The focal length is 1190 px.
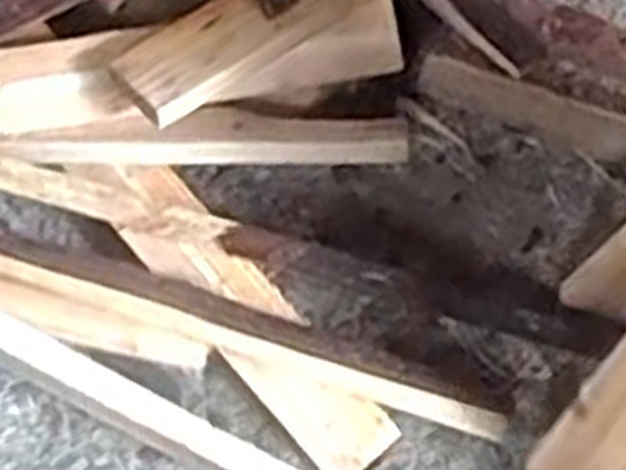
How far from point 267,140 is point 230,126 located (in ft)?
0.081

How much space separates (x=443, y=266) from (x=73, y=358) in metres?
0.251

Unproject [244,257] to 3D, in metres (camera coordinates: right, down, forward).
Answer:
(-0.041, 0.014, 0.715)

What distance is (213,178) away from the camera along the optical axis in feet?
2.570

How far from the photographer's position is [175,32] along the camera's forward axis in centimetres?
70.7

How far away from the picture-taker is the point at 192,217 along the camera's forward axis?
698mm

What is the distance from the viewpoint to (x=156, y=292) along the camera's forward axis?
0.689 metres

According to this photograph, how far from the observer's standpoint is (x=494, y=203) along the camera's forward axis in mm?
794

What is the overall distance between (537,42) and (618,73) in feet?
0.180

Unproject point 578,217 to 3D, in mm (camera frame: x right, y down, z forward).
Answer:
(176, -12, 790)

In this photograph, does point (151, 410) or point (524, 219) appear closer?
point (151, 410)

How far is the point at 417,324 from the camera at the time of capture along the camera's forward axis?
76.2cm

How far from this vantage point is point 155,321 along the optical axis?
0.695m

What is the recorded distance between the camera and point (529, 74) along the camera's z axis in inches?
30.03

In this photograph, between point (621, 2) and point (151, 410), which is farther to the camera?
point (621, 2)

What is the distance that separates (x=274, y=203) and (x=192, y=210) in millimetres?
98

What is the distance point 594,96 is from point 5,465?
1.420ft

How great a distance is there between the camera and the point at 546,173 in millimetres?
802

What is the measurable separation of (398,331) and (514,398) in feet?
0.273

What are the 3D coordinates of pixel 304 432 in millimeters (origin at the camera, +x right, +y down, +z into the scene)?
(-5, 121, 723)

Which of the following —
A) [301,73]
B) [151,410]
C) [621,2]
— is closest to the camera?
[151,410]

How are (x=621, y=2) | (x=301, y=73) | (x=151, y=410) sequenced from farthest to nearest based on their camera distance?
1. (x=621, y=2)
2. (x=301, y=73)
3. (x=151, y=410)
